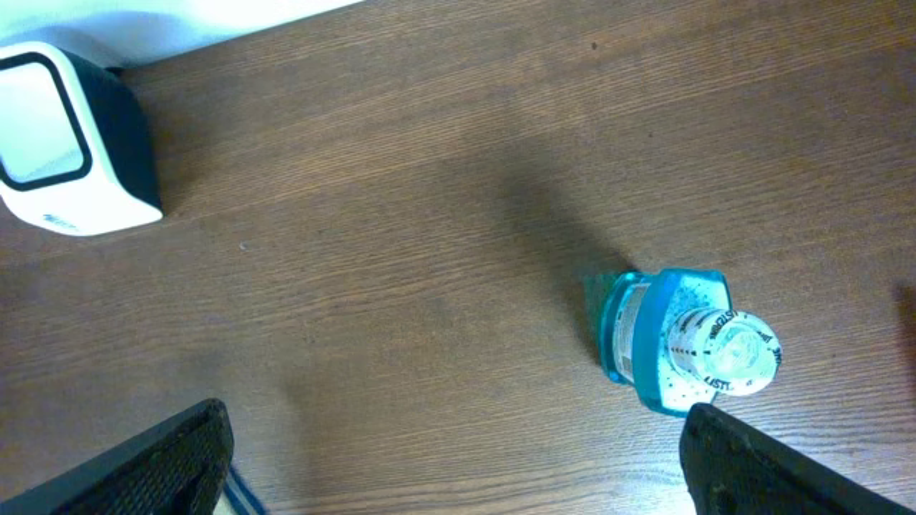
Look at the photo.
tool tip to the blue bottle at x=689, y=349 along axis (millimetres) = 80
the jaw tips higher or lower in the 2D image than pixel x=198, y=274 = lower
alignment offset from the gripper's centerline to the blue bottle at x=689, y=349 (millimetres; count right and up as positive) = +92, -38
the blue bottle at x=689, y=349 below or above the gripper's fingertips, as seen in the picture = above
